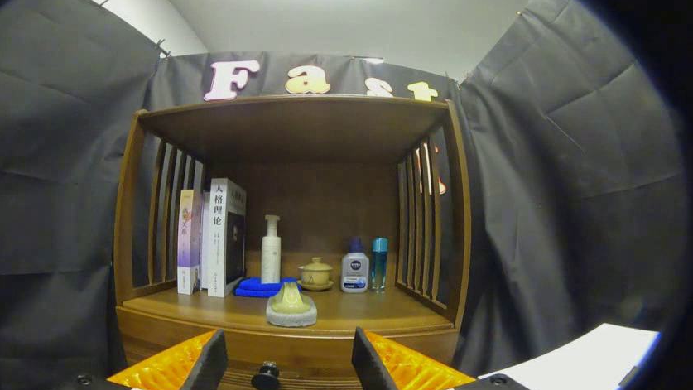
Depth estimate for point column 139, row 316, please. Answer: 28.1 cm.
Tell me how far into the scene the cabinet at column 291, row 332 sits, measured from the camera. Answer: 31.0 cm.
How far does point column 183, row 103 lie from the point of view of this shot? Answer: 114.5 cm.
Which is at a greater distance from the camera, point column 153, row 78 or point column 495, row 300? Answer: Point column 153, row 78.
